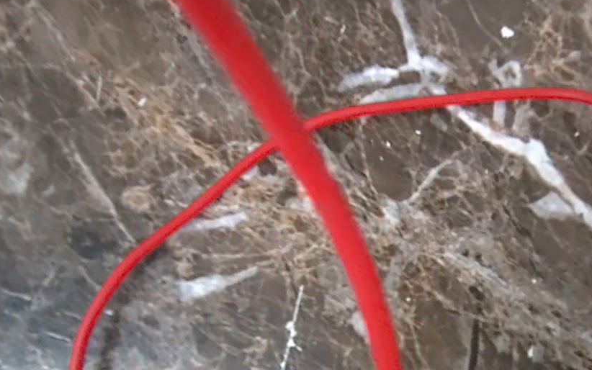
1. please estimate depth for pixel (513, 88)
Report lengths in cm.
15.0
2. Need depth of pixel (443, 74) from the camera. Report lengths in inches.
6.1
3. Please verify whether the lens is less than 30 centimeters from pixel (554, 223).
yep
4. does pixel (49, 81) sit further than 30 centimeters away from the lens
nope
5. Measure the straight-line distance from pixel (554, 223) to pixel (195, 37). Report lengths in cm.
12.6
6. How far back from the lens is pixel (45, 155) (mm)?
173
